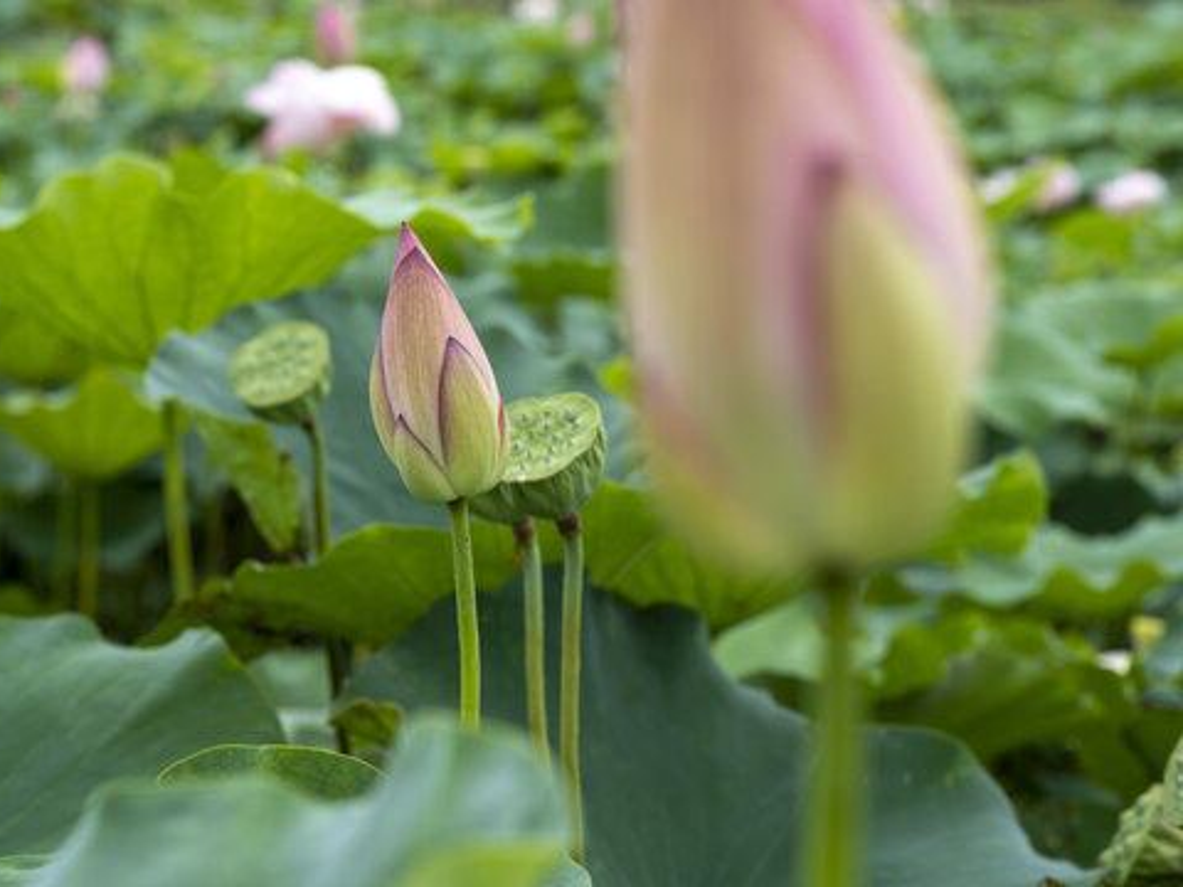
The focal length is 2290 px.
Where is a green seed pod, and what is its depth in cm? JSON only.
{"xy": [548, 459], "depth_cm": 105.5}
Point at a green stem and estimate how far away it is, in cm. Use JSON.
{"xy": [573, 676], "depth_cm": 110.0}
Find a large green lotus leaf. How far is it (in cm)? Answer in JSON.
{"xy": [422, 577], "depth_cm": 129.9}
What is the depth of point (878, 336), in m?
0.674
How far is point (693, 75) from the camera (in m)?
0.680
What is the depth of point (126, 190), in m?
1.531
